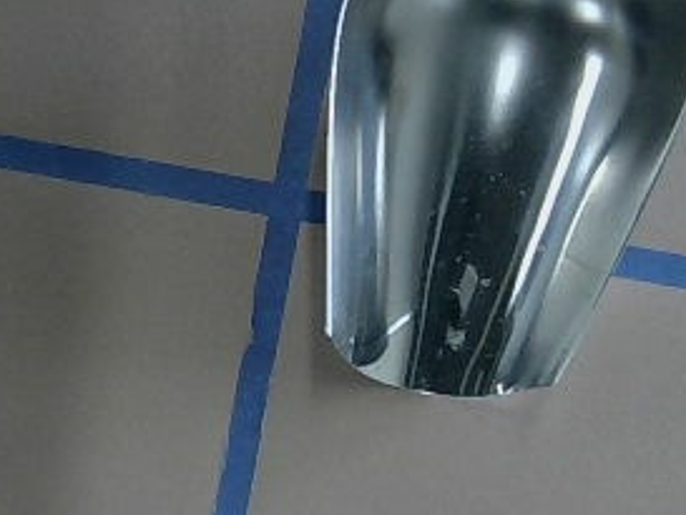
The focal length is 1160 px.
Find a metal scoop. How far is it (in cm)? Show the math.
Position in the image: (518, 31)
Edges: (344, 5), (677, 116)
Size in pixels = sqrt((677 - 344)^2 + (116 - 5)^2) = 351 px
Actual size: about 9.5 cm
Distance = focal length * actual size / size in pixels = 1160 * 9.5 / 351 = 31.4 cm
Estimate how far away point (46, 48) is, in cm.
34.7
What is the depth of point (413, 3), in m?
0.318
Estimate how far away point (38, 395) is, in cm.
35.0
